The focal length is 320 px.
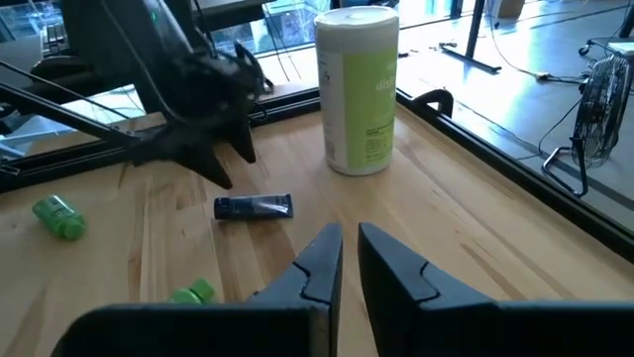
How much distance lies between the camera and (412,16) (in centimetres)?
363.6

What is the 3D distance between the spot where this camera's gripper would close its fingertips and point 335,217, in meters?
0.313

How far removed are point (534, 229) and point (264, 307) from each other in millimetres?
432

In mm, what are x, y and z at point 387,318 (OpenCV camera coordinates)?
(15, 33, 74)

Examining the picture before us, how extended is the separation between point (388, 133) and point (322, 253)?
0.398 m

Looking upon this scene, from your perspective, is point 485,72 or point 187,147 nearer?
point 187,147

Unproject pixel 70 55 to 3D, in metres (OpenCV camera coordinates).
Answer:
(-0.620, -0.301, 0.775)

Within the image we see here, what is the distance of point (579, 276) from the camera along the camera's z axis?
1.069 ft

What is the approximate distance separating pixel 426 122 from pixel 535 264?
0.319m

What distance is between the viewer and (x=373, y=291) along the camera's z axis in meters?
0.084

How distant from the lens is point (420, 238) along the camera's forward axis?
0.381 m

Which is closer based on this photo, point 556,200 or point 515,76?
point 556,200

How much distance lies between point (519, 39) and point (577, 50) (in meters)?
0.528

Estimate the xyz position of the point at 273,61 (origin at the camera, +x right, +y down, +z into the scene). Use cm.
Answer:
(-51.1, -119.4, 329.3)

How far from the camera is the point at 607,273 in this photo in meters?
0.326

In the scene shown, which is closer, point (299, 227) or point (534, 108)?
point (299, 227)

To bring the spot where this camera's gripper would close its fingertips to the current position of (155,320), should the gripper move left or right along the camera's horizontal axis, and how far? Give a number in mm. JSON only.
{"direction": "left", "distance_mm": 28}

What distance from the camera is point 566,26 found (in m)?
3.487

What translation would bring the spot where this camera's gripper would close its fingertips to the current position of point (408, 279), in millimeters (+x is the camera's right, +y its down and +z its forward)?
(7, 2, -43)

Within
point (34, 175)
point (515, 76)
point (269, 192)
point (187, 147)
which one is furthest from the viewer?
point (515, 76)

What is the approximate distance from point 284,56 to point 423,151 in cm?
321.9

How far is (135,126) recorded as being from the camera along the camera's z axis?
2.123 ft

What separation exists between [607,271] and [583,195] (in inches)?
61.24

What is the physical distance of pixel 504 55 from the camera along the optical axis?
2.968 meters

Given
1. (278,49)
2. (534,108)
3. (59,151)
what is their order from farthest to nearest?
(278,49)
(534,108)
(59,151)

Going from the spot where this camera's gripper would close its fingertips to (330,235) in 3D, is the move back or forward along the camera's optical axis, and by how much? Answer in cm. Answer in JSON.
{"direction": "back", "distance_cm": 1.7}

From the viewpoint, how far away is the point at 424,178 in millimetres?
465
